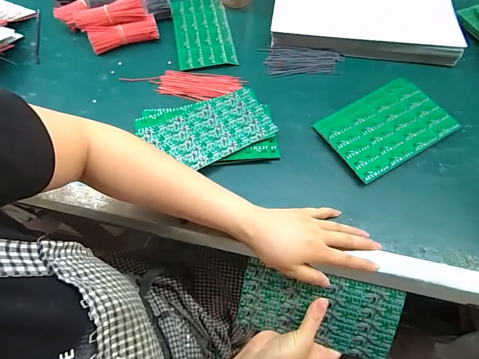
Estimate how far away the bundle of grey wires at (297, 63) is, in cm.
53.3
